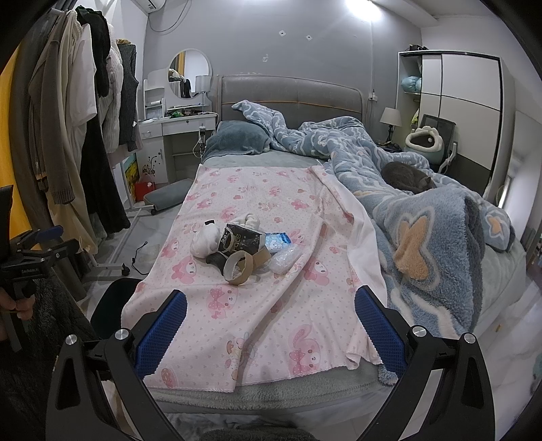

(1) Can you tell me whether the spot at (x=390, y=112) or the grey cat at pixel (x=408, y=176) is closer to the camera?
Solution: the grey cat at pixel (x=408, y=176)
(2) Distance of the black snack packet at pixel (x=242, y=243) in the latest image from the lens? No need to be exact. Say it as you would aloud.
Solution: thirty-five centimetres
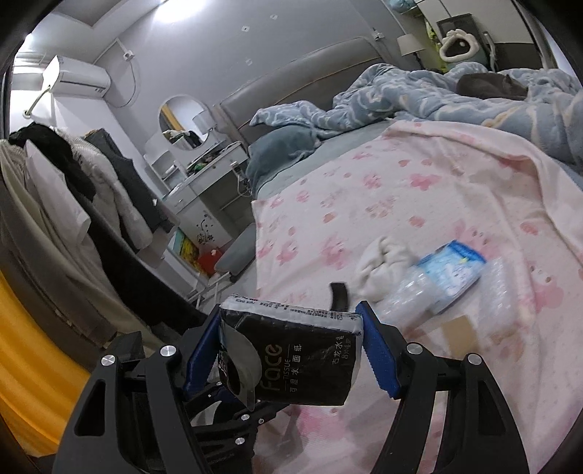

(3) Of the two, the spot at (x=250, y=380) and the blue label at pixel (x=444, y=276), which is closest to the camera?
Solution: the spot at (x=250, y=380)
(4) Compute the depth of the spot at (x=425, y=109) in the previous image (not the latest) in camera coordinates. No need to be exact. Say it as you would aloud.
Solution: one hundred fifty-six centimetres
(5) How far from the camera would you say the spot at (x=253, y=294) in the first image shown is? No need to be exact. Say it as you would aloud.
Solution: thirty centimetres
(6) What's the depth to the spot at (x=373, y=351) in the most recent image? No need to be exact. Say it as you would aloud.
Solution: nine centimetres
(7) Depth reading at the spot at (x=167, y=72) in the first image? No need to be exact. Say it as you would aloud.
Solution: one hundred forty centimetres
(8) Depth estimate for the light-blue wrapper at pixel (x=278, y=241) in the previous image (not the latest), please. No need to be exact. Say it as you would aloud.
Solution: forty-one centimetres
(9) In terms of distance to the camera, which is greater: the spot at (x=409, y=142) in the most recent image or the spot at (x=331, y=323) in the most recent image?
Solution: the spot at (x=409, y=142) in the most recent image
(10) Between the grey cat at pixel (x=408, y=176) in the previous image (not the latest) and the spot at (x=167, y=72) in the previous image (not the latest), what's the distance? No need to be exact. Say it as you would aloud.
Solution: two hundred fifteen centimetres
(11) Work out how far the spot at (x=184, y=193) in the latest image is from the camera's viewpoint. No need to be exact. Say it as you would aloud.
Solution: one hundred fifty-two centimetres
